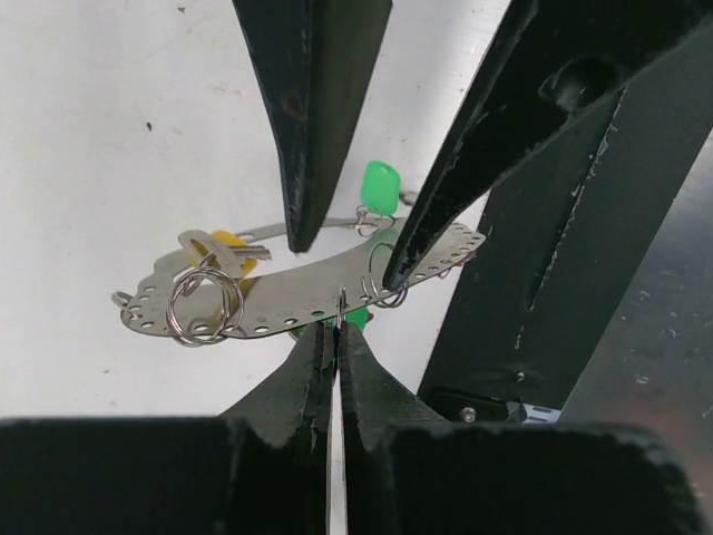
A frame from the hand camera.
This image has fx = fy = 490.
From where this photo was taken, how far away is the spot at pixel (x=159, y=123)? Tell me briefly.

The estimated depth of the spot at pixel (x=159, y=123) from the camera is 34 centimeters.

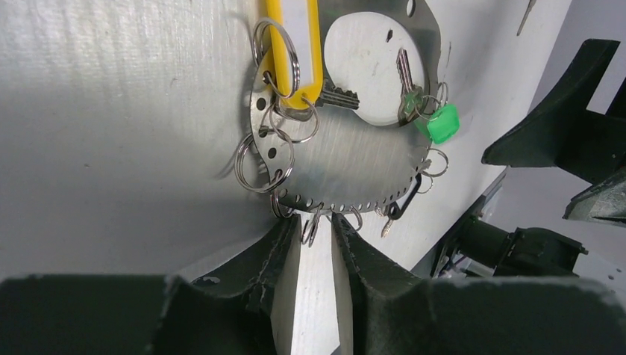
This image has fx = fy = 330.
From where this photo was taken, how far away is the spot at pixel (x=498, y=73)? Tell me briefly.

The estimated depth of the spot at pixel (x=498, y=73) from the camera is 36 centimeters.

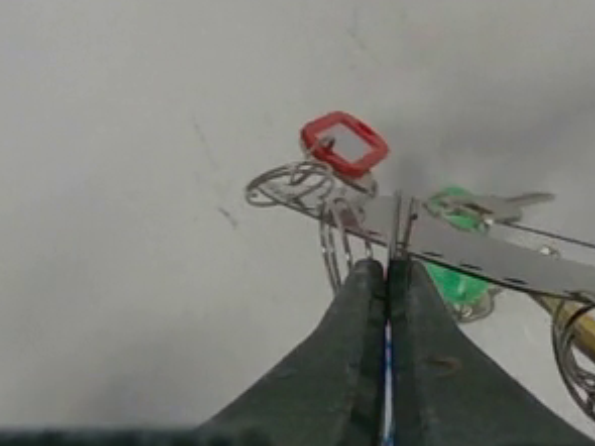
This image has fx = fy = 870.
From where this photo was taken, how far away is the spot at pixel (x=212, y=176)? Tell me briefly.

The estimated depth of the spot at pixel (x=212, y=176) from the camera is 41 centimeters.

